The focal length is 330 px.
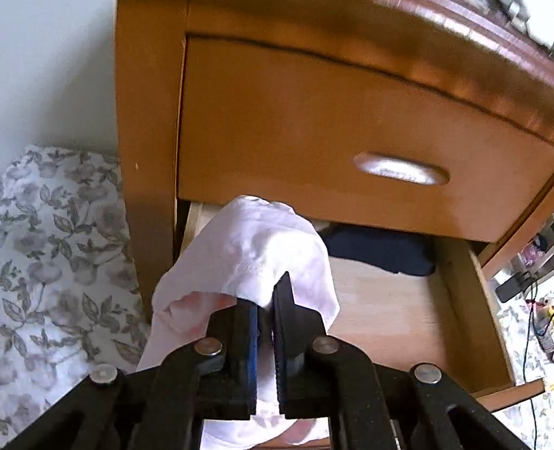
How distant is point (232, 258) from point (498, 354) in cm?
35.3

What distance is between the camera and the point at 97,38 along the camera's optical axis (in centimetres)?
49.6

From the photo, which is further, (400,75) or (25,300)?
(25,300)

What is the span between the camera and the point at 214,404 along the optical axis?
68 mm

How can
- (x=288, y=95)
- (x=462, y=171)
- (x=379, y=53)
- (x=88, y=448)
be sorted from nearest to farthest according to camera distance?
(x=88, y=448) → (x=379, y=53) → (x=288, y=95) → (x=462, y=171)

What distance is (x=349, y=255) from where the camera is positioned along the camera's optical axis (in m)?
0.415

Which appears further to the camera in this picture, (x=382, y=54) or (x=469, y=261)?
(x=469, y=261)

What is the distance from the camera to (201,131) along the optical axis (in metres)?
0.233

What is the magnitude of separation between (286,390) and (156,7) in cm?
20.0

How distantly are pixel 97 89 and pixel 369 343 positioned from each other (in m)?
0.670

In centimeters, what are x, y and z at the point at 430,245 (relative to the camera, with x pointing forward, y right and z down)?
(45.4, 22.6, 3.3)

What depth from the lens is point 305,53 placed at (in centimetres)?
19.0

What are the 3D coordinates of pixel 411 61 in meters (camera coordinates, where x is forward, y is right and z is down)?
(0.190, 0.092, -0.107)

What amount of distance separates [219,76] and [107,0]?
476 millimetres

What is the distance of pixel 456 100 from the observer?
213 mm

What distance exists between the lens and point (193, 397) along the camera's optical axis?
0.065 m

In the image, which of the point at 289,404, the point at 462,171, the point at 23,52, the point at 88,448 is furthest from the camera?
the point at 23,52

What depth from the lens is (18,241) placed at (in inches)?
18.72

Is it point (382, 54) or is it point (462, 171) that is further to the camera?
point (462, 171)

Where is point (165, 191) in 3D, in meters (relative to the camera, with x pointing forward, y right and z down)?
(0.270, -0.095, -0.027)

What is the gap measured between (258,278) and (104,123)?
68.4cm

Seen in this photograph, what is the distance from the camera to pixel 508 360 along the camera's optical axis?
0.287 meters

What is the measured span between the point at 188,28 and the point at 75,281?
1.517ft
